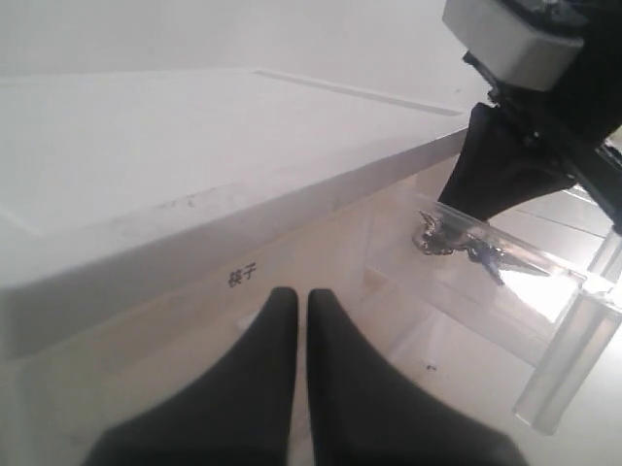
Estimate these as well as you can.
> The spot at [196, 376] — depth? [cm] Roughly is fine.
About 16 cm
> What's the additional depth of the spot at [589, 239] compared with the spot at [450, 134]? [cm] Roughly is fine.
About 50 cm
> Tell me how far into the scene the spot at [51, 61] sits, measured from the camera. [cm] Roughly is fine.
About 45 cm
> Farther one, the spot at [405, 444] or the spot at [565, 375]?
The spot at [565, 375]
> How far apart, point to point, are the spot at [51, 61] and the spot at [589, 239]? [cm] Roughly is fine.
About 74 cm
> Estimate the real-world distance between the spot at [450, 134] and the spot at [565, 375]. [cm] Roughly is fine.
About 11 cm
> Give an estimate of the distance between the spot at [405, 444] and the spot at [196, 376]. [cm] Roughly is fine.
About 12 cm
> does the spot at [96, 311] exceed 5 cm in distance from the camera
Yep
